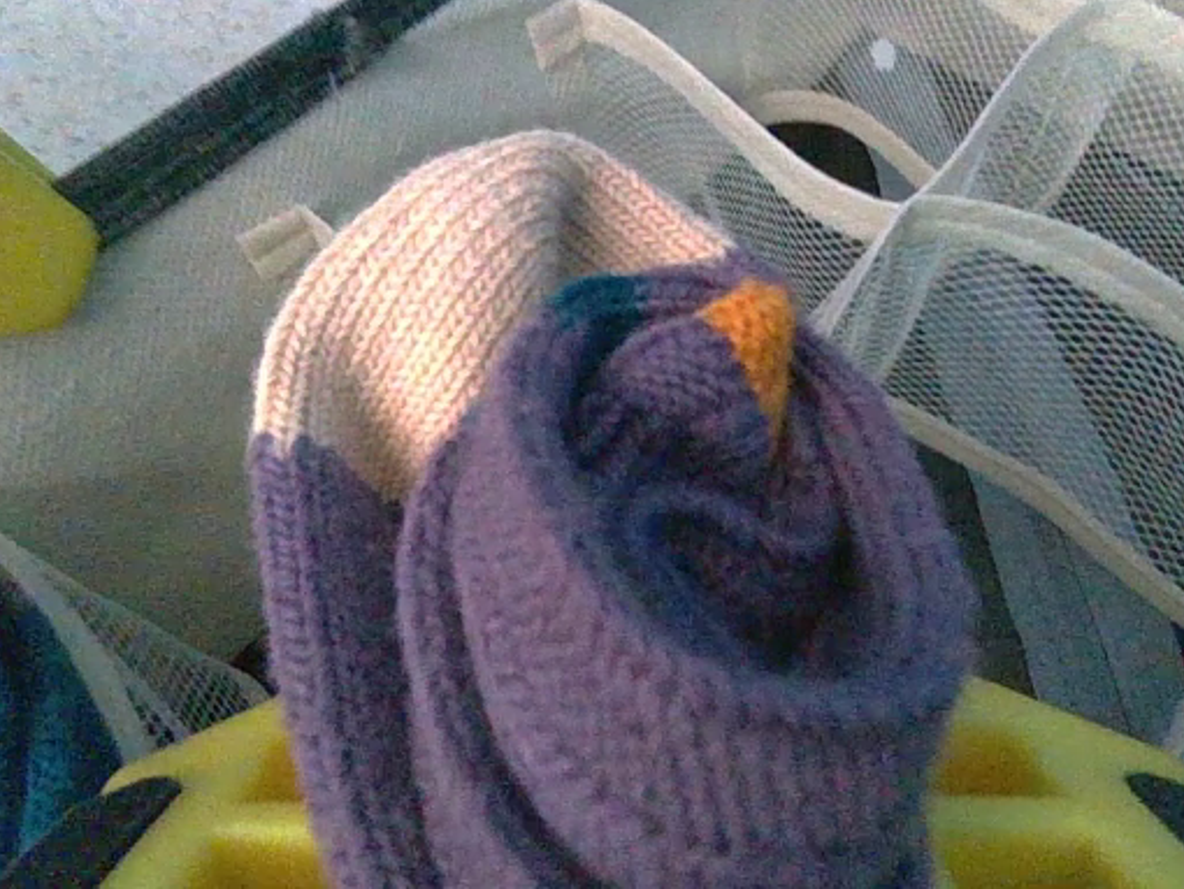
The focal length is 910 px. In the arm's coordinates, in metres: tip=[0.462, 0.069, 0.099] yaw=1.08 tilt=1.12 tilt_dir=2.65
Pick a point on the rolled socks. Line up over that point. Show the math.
Rolled socks: pixel (630, 588)
Where the gripper would land: (646, 678)
Gap right in the picture ≈ -0.001 m
Gap up in the picture ≈ -0.007 m (measured parallel to the ground, though from here the point appears above the landing spot)
Picture right, in the arm's axes = (cos(yaw), sin(yaw)) = (cos(1.08), sin(1.08)) = (0.471, 0.882)
Picture up, in the arm's axes = (-sin(yaw), cos(yaw)) = (-0.882, 0.471)
Move = gap right × picture right + gap up × picture up = -0.001 × (0.471, 0.882) + (-0.007) × (-0.882, 0.471) = (0.006, -0.004) m
Goal = tip + move = (0.462, 0.069) + (0.006, -0.004) = (0.468, 0.065) m
Distance to move = √(0.006² + (-0.004)²) = 0.007 m
Already lined up (within 0.02 m)? 0.007 < 0.02, so yes
